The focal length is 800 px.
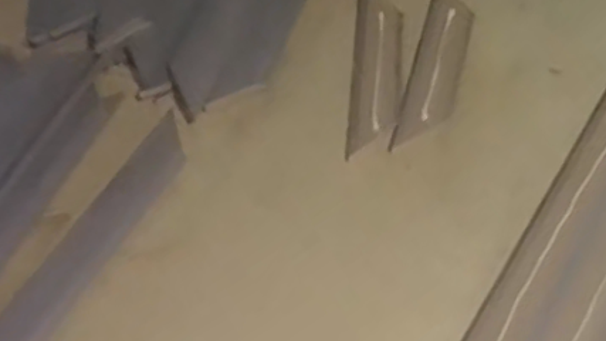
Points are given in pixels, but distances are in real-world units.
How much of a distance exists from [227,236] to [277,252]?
47mm

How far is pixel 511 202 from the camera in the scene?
0.68m

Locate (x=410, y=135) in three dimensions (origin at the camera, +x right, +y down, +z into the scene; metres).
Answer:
(0.100, -0.032, 0.734)

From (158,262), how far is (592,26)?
1.591 feet

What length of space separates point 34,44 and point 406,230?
16.48 inches

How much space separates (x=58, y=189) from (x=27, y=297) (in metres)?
0.10

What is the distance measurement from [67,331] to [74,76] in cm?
25.2

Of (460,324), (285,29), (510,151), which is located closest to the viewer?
(460,324)

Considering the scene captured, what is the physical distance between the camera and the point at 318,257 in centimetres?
66.6

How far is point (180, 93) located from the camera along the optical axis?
76.0 centimetres

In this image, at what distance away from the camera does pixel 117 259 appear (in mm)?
691

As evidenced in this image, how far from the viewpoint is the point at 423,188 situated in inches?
27.54

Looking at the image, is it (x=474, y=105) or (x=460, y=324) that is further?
(x=474, y=105)

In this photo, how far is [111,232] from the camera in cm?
70.3

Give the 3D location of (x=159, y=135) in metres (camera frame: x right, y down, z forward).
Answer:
(-0.133, -0.032, 0.757)

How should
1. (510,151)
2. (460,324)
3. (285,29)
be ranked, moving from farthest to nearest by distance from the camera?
(285,29)
(510,151)
(460,324)

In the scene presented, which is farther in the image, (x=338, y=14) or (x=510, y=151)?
(x=338, y=14)

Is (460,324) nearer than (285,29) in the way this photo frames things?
Yes

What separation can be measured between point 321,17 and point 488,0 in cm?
17.6

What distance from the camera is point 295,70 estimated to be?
2.594 ft

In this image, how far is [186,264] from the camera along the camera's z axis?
675 millimetres

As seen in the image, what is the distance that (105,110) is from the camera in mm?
771

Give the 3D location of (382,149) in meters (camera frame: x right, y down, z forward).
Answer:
(0.073, -0.019, 0.726)
